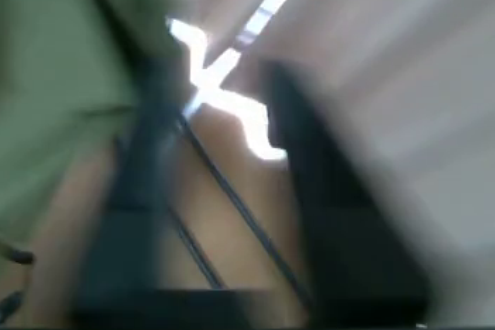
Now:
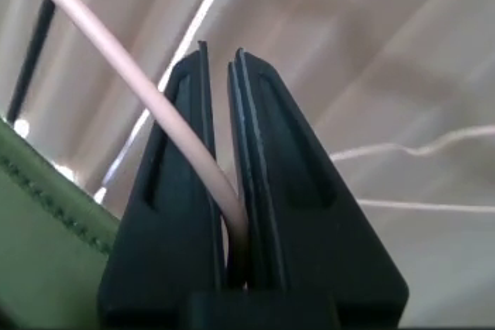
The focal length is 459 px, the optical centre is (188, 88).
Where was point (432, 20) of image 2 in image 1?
out of view
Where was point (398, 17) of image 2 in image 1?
out of view
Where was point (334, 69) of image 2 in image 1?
out of view
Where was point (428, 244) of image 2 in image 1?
out of view
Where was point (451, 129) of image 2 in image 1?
out of view
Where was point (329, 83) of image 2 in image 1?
out of view
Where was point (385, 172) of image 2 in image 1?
out of view
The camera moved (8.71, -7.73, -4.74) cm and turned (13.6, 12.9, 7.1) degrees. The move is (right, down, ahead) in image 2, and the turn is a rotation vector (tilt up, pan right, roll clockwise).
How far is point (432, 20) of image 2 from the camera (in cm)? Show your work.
In image 1: out of view, so can't triangulate
Depth by eye ≈ 56.4 cm
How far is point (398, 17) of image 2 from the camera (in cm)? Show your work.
In image 1: out of view, so can't triangulate
Depth by eye ≈ 58.0 cm
